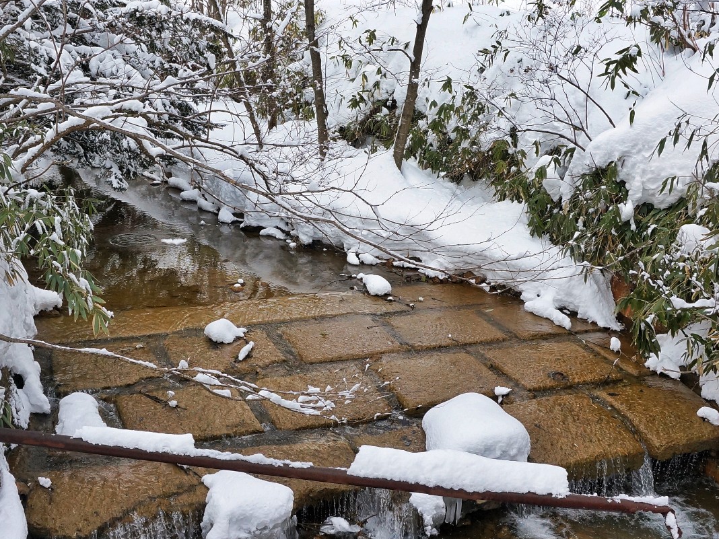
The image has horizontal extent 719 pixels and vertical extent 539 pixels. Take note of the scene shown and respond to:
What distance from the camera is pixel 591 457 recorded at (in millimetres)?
3153

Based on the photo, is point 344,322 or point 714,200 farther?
point 344,322

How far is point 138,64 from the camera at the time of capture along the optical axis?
18.4 ft

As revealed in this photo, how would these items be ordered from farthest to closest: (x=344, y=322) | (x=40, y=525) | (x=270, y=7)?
(x=270, y=7), (x=344, y=322), (x=40, y=525)

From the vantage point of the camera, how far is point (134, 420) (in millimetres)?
3109

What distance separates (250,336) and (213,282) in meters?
1.35

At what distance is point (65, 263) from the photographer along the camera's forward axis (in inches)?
118

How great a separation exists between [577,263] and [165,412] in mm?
2654

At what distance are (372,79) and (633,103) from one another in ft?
8.60

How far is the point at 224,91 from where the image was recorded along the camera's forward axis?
2880 millimetres

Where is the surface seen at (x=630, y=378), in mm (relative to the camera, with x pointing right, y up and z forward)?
(1317, -528, 3796)

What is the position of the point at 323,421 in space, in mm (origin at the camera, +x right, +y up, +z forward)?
(-158, -643, 3242)

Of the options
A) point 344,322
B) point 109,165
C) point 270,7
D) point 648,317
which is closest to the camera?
point 648,317

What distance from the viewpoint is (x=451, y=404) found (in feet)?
10.7

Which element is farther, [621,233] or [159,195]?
[159,195]

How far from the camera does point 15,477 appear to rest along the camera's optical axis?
2.73m

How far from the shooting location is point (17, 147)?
10.5 feet

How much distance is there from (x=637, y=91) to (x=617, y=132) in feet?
2.70

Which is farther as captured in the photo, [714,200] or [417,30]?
[417,30]

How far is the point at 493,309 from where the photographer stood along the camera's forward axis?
460 centimetres

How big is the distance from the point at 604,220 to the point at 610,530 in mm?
1978

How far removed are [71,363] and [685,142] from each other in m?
3.56

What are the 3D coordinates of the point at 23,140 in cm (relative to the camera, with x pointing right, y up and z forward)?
(-147, 56, 324)
